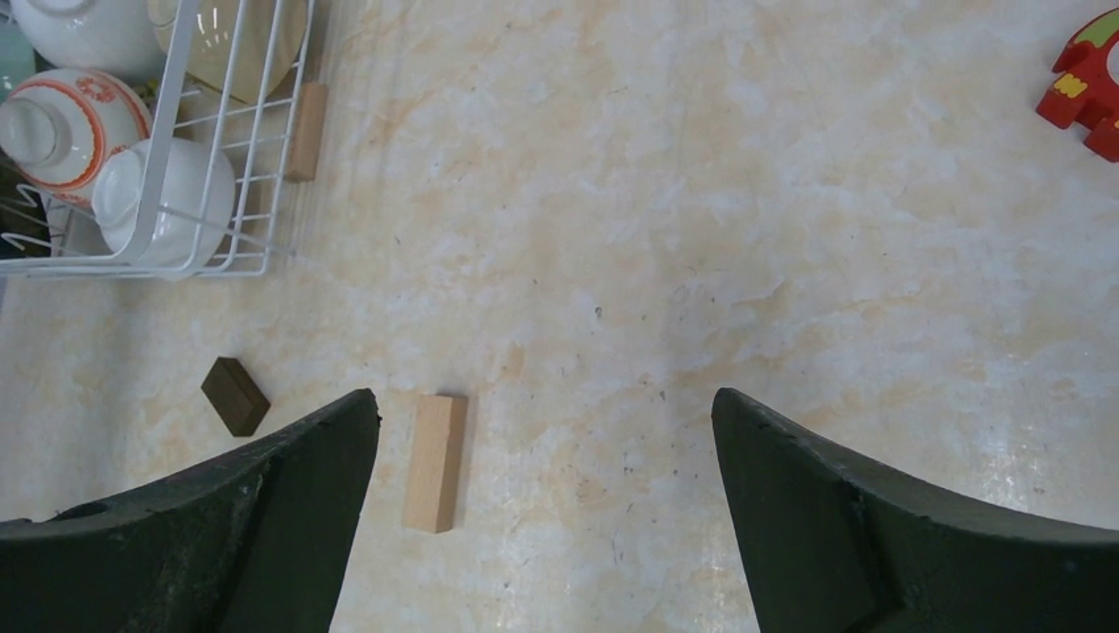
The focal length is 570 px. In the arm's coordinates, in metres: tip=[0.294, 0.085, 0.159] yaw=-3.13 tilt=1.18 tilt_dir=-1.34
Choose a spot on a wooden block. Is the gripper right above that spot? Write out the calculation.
Wooden block: pixel (441, 412)
Going straight down, the gripper lands at: (688, 431)
Error right in the picture ≈ -0.135 m
Error up in the picture ≈ 0.014 m
Picture right, in the arm's axes = (cos(yaw), sin(yaw)) = (cos(-3.13), sin(-3.13)) = (-1.000, -0.012)
Picture up, in the arm's axes = (-sin(yaw), cos(yaw)) = (0.012, -1.000)
Move = error right × picture right + error up × picture up = -0.135 × (-1.000, -0.012) + 0.014 × (0.012, -1.000) = (0.135, -0.012) m
Goal = tip + move = (0.294, 0.085) + (0.135, -0.012) = (0.429, 0.073) m
Distance to move = √(0.135² + (-0.012)²) = 0.136 m
Lined up (within 0.02 m)? 0.136 ≥ 0.02, so no
